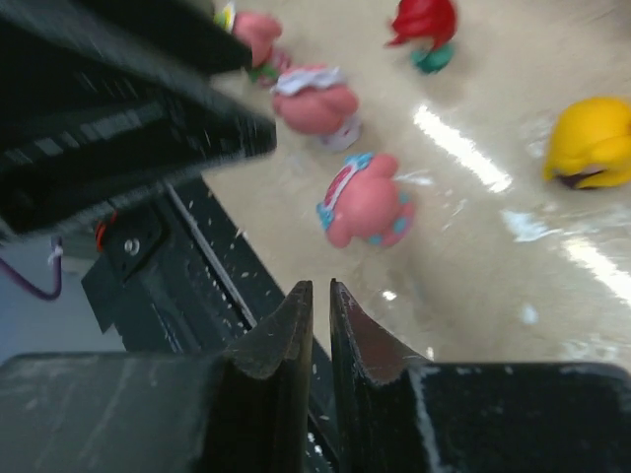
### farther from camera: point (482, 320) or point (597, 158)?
Point (482, 320).

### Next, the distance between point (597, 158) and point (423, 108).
0.117 meters.

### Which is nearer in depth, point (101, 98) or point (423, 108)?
Point (101, 98).

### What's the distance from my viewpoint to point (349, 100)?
0.227 meters.

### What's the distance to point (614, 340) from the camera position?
0.185 meters.

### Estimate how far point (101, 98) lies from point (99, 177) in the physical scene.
0.025 meters.

